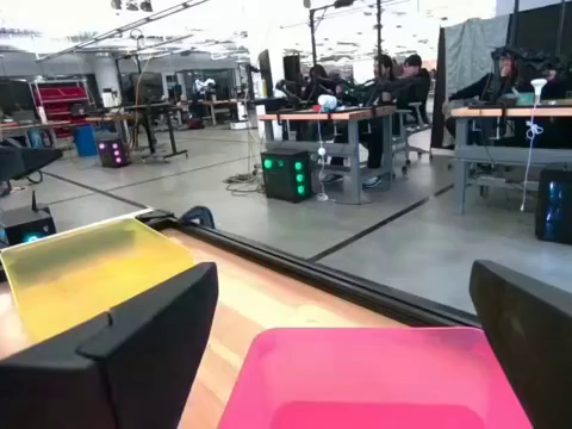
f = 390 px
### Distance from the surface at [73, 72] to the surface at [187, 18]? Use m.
1.62 meters or so.

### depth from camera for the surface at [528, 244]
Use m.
That's 2.40 meters.

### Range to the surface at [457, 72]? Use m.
Roughly 4.90 meters from the viewpoint.

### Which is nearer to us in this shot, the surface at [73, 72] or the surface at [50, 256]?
It looks like the surface at [50, 256] is nearer.

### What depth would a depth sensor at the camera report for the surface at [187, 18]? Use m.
That's 5.21 meters.

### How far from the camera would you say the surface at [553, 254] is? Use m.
Somewhere near 2.24 meters.

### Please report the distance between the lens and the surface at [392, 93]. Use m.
Roughly 3.65 meters from the viewpoint.

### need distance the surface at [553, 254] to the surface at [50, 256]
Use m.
About 2.58 meters, straight-line.

